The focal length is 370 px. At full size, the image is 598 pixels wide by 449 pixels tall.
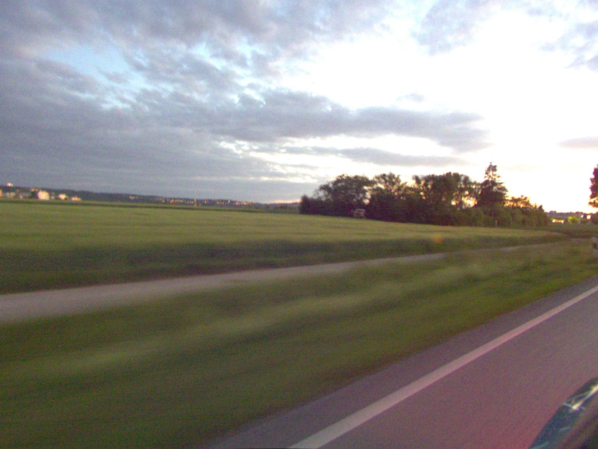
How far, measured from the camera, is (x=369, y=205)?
2959 inches

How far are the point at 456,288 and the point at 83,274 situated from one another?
10006mm

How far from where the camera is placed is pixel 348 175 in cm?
7913

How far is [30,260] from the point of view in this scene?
1002cm

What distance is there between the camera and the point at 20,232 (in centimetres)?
1332

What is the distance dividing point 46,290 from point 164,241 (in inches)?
196

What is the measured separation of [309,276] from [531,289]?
17.9ft

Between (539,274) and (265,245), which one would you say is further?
(265,245)

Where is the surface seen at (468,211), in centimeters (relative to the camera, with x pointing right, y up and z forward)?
(3495, 256, 7898)

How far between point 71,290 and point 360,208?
216 ft

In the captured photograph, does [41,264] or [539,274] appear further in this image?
[539,274]

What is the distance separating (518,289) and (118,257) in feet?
36.6

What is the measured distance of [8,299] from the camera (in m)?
8.12

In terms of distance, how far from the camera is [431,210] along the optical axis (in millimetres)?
72976

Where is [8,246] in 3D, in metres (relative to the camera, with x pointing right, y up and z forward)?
(-8.37, -0.60, 10.20)

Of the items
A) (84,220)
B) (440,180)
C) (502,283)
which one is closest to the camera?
(502,283)

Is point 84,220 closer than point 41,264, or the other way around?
point 41,264

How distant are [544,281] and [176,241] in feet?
38.9

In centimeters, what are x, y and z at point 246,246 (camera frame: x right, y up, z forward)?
(-230, -92, 1607)

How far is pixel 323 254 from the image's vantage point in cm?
1720

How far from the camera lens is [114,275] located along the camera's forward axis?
1058 centimetres

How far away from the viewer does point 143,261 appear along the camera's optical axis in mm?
12242

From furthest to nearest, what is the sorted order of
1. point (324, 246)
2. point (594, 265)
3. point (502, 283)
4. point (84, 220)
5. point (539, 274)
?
point (84, 220)
point (324, 246)
point (594, 265)
point (539, 274)
point (502, 283)
